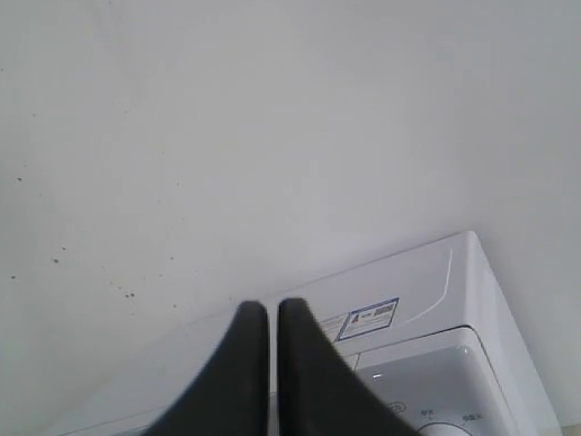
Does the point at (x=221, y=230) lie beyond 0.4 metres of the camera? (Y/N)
Y

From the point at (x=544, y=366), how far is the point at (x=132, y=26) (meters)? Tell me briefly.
Best guess: 0.645 metres.

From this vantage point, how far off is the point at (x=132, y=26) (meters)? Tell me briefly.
It's about 0.700 metres away.

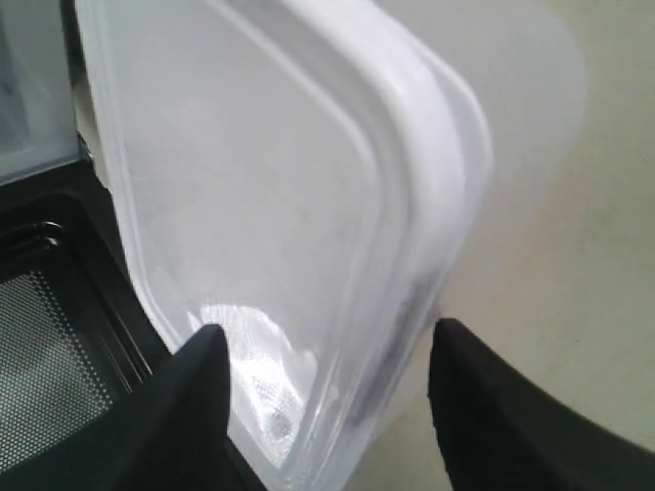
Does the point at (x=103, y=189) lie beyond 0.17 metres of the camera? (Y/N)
Y

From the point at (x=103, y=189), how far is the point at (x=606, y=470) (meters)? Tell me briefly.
Best guess: 0.372 metres.

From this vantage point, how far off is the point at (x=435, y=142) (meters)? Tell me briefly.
It's about 0.139 metres away.

